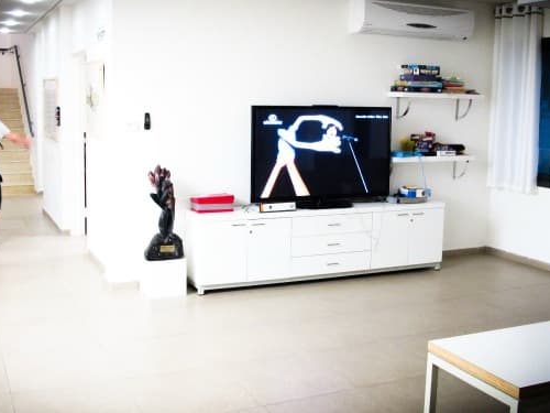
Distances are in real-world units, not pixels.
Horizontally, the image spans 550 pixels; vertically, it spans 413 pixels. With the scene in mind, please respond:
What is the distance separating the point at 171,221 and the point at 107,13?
5.58 ft

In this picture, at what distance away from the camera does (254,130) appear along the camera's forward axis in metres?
5.60

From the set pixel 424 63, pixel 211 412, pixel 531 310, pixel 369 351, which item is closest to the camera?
pixel 211 412

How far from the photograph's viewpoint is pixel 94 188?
6.40 metres

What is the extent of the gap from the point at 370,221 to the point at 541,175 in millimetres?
1877

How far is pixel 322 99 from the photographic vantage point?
20.3 feet

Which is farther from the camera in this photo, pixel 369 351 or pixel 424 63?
pixel 424 63

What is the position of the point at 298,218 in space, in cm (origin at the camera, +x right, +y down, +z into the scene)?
(19, 10, 570)

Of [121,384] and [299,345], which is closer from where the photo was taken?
[121,384]

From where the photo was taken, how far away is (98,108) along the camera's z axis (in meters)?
6.02

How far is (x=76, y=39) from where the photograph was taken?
7036 millimetres

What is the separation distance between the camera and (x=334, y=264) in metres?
5.93

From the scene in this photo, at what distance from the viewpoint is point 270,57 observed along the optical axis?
589 cm

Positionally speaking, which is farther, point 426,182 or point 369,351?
point 426,182

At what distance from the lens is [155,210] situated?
5637 mm

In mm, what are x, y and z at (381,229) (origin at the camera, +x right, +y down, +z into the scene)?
(905, 197, 6089)

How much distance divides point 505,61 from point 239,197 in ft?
9.57

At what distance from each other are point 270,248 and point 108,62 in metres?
1.92

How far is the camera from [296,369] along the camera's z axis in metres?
4.00

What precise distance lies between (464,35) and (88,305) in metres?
4.12

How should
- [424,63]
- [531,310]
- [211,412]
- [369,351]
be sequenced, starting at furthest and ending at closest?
[424,63] → [531,310] → [369,351] → [211,412]

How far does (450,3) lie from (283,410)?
4575 mm

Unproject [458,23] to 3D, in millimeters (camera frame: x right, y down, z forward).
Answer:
(1662, -1658, 6495)
